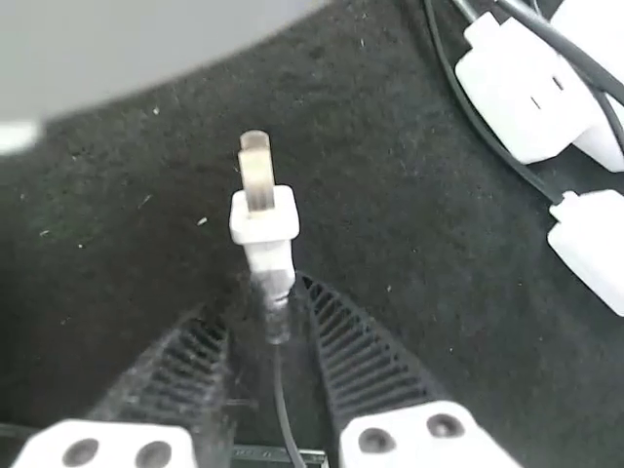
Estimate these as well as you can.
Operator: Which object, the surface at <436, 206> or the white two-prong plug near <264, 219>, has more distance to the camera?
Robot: The surface at <436, 206>
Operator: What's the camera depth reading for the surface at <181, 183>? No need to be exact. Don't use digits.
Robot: Sixteen centimetres
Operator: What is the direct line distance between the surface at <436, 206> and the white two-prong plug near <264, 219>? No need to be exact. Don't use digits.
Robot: Nine centimetres
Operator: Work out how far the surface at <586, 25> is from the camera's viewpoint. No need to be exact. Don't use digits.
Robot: Seventeen centimetres
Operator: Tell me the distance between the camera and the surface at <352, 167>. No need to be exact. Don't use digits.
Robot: Seventeen centimetres
